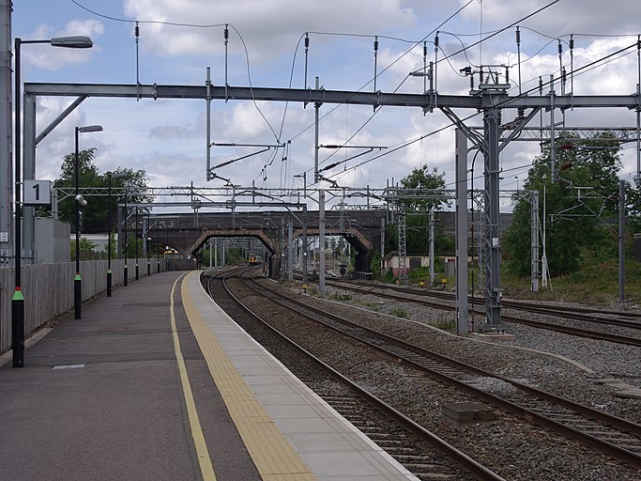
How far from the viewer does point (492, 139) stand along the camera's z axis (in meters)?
21.9

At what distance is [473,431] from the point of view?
10.4m

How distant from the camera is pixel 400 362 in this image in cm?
1710

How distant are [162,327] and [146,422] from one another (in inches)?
531

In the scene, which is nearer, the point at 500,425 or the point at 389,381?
the point at 500,425

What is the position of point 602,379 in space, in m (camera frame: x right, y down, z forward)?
(5.07, 2.49, 14.20)

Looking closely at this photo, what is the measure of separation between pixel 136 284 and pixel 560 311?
3072 centimetres

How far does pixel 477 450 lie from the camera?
9.40 m

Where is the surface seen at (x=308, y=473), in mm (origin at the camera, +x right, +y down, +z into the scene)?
(-114, 2162, 7289)

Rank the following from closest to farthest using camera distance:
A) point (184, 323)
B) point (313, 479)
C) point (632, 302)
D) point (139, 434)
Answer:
point (313, 479), point (139, 434), point (184, 323), point (632, 302)

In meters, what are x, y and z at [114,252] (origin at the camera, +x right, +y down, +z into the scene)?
(-18.70, 1.06, 70.46)

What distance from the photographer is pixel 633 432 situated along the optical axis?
10.1m

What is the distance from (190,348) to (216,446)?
368 inches

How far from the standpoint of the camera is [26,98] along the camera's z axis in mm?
21073

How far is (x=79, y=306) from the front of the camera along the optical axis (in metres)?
26.0

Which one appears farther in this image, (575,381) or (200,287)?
(200,287)

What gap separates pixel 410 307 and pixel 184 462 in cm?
2838

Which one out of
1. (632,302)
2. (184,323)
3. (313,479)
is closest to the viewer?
(313,479)

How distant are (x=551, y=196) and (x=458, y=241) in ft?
119

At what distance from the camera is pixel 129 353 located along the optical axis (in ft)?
54.5

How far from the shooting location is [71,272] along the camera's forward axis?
28.8m

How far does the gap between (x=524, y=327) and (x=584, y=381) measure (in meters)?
10.9

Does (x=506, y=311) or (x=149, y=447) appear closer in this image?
(x=149, y=447)
